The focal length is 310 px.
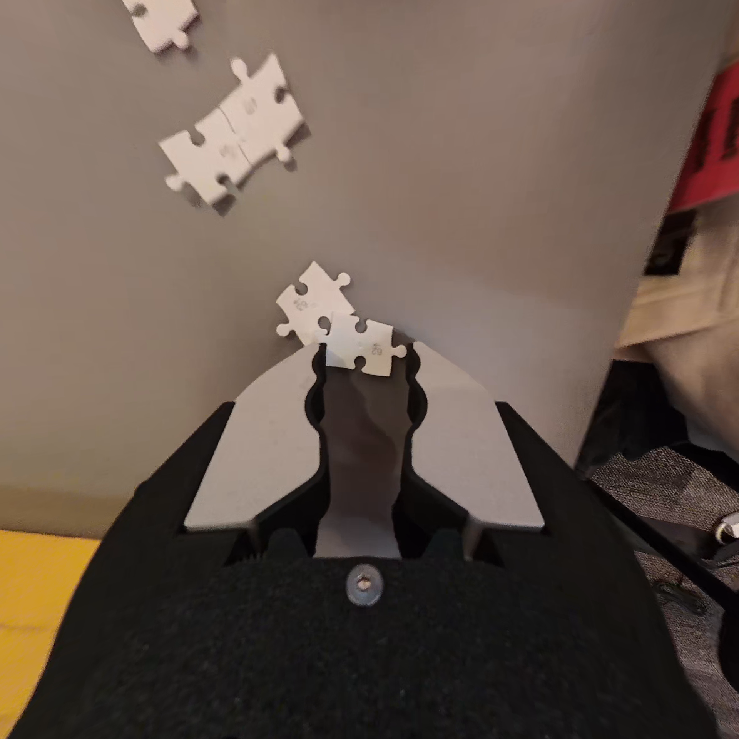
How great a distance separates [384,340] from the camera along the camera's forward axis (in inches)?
5.63

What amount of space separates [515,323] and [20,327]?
0.756 feet

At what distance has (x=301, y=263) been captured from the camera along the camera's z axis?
139 millimetres

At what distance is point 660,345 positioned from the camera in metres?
0.183

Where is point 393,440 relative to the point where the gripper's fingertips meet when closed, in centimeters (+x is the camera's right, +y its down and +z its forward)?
(1.3, 4.5, 1.0)

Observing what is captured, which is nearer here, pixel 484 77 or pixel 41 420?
pixel 484 77

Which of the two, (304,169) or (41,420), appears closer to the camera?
(304,169)

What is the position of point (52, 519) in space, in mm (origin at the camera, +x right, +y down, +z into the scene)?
(-166, 78, 162)

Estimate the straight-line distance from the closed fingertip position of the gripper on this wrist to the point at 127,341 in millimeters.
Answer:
112

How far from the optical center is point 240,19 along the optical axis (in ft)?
0.401

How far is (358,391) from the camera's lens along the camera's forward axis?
0.149 m

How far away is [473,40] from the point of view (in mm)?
123

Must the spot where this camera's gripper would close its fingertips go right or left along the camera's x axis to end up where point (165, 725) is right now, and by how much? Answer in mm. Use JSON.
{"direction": "left", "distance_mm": 23}

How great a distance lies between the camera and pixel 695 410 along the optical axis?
18.7 cm

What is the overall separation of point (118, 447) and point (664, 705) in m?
0.200

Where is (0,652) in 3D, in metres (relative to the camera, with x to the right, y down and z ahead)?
(-0.125, 0.096, 0.105)

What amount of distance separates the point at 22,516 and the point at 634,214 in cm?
33.0

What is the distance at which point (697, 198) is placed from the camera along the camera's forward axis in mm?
134

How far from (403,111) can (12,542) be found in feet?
0.889

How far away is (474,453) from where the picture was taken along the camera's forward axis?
76 millimetres

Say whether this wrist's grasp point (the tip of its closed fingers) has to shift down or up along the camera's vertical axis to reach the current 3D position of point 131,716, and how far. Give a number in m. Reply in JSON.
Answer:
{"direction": "down", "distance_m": 0.051}

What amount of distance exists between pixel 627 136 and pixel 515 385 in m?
0.113

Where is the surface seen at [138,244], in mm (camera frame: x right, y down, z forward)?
(-103, -55, 138)

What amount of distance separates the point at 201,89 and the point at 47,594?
8.49 inches
